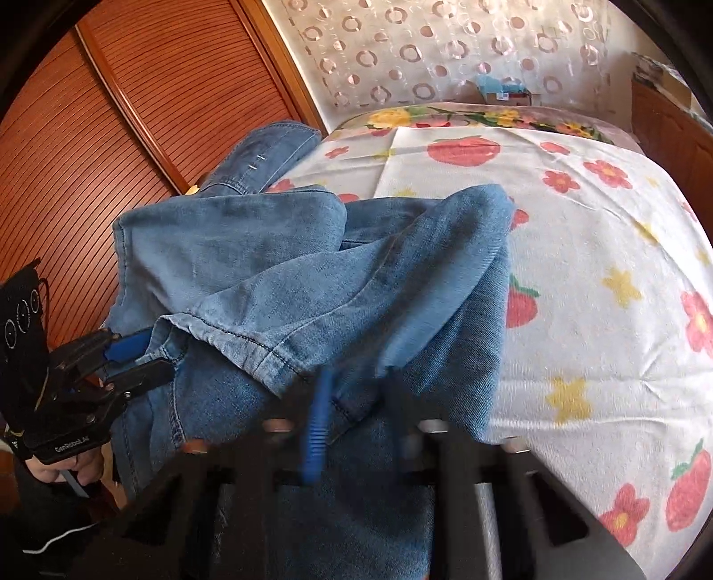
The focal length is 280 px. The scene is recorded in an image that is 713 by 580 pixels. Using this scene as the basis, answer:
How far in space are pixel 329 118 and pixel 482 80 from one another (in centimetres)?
128.5

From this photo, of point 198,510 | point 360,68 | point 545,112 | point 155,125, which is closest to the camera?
point 198,510

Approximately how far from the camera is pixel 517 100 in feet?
3.645

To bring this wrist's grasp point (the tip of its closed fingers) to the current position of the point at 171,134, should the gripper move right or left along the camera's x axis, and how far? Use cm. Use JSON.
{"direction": "left", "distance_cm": 58.9}

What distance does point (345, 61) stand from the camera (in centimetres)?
147.6

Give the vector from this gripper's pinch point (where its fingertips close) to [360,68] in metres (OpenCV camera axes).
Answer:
(0.027, -1.708, 1.370)

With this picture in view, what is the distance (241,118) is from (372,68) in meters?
1.249

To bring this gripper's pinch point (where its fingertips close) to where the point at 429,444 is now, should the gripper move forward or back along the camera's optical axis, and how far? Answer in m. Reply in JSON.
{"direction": "back", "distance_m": 0.056}

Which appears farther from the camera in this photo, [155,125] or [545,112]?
[545,112]

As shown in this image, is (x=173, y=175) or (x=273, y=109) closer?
(x=173, y=175)

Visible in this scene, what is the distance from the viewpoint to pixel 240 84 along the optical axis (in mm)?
787

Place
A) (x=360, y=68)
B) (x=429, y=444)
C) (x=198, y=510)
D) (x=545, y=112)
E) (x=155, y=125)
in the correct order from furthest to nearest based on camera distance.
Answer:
(x=360, y=68) → (x=545, y=112) → (x=155, y=125) → (x=429, y=444) → (x=198, y=510)

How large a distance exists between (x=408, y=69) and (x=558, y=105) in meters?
1.022

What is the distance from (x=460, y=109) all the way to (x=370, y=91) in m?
1.006

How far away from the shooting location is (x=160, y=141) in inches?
23.71

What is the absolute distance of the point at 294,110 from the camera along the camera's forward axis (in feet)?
3.516

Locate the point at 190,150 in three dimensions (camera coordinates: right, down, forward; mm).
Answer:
(-547, -503, 708)

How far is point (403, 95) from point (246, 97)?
49.11 inches

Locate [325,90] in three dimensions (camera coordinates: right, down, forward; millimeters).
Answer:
(-243, -1677, 1755)

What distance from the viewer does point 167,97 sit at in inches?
22.03

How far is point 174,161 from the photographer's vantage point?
2.204 ft

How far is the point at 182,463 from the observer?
0.201ft

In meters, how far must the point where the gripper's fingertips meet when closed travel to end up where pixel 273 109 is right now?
1.262

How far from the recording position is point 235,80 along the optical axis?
2.504 ft

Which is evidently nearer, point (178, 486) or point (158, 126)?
point (178, 486)

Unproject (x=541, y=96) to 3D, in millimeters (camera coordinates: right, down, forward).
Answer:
(1148, -1281, 1093)

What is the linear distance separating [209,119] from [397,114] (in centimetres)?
85.2
